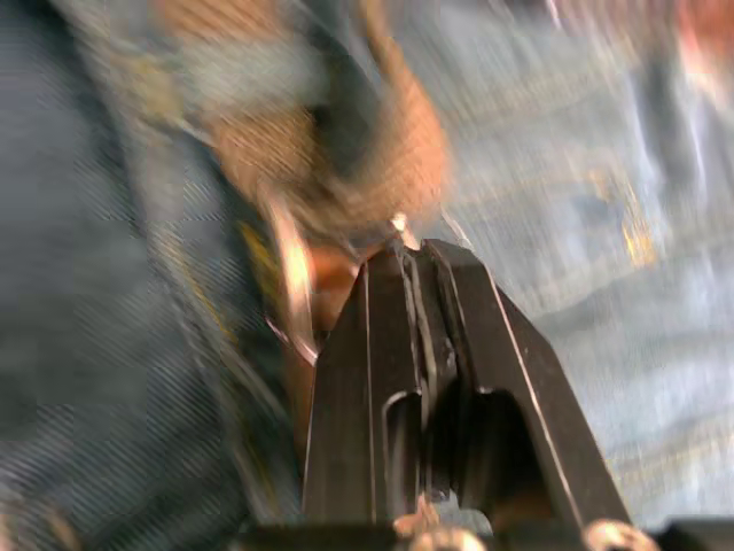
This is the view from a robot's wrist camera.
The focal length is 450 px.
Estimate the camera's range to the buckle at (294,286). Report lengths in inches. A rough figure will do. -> Close to 4 inches.
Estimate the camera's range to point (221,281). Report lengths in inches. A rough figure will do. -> Close to 4 inches.
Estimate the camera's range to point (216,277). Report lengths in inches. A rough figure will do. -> Close to 4 inches.
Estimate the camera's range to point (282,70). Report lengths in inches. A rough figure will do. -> Close to 5 inches.
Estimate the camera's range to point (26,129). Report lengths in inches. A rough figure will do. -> Close to 4 inches.
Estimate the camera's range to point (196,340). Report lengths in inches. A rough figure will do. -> Close to 4 inches.
